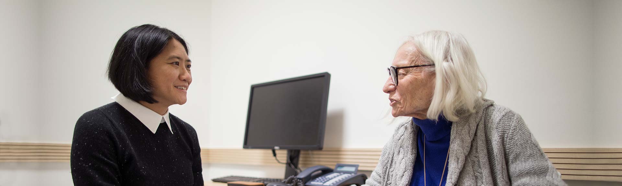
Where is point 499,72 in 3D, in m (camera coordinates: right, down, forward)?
(0.85, -0.09, 1.76)

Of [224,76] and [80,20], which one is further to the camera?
[224,76]

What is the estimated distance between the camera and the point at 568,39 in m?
1.59

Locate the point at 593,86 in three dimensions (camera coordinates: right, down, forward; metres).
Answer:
(1.11, -0.03, 1.53)

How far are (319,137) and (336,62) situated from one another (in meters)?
0.51

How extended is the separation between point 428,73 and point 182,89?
94 cm

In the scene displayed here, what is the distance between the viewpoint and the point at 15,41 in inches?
83.0

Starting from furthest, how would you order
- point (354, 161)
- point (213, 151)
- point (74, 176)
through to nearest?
1. point (213, 151)
2. point (354, 161)
3. point (74, 176)

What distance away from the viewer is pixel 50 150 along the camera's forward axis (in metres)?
2.25

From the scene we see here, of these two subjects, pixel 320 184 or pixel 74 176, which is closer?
pixel 74 176

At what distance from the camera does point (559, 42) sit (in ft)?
5.28

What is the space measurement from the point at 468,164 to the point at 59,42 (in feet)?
7.64

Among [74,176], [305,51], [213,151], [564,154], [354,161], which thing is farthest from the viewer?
[213,151]

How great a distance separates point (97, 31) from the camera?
2496 millimetres

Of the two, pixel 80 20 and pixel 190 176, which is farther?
pixel 80 20

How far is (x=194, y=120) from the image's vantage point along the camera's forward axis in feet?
10.1

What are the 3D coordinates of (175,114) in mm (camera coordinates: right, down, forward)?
(-1007, 161, 2889)

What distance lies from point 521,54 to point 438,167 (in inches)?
30.3

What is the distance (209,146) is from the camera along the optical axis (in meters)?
3.16

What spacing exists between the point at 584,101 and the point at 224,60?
7.87 ft

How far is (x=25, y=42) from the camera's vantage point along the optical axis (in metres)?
2.16

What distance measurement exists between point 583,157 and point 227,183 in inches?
68.1

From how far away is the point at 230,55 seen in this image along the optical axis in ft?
10.1
